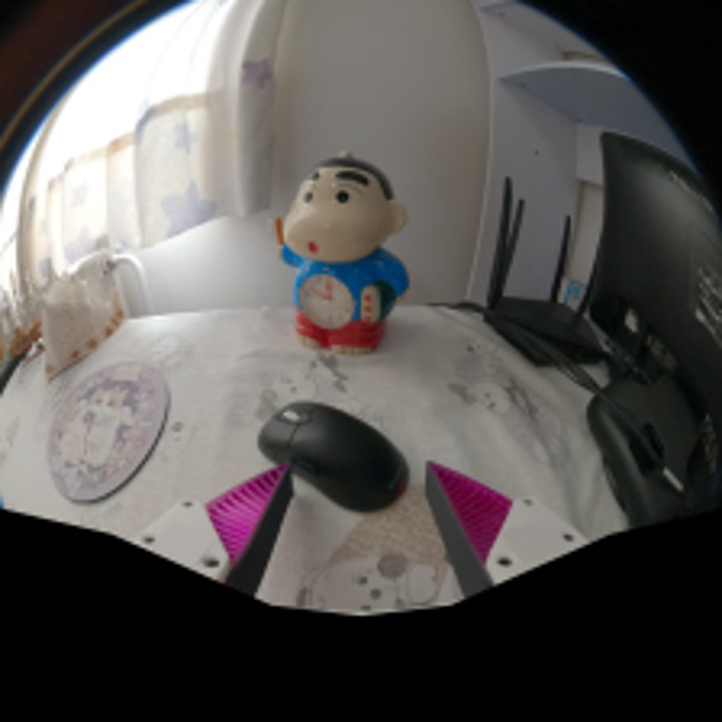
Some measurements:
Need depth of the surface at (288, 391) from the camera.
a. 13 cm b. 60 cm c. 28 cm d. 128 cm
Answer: c
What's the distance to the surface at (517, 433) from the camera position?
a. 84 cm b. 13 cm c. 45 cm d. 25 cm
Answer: d
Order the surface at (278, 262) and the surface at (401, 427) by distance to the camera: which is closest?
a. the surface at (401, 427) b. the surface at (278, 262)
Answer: a
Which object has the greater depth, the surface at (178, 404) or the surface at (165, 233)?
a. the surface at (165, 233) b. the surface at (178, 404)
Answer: a
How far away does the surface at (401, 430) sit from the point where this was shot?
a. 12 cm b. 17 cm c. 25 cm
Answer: c
